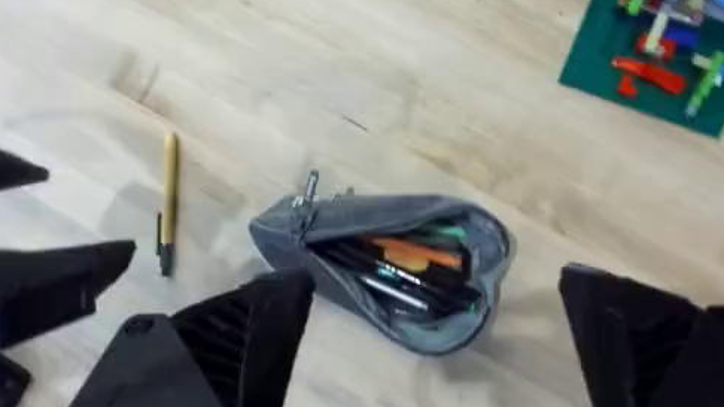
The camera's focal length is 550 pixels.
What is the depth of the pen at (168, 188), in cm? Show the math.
Physical size ≈ 14.3 cm
Opposite edges: (163, 275), (172, 133)
Apparent size = √((172 - 163)² + (275 - 133)²) = 142 px
Depth = focal length · physical size / apparent size = 550 · 14.3 / 142 = 55.4 cm
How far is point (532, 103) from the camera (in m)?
0.528
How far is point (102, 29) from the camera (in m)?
0.573
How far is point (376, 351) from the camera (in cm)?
52.0
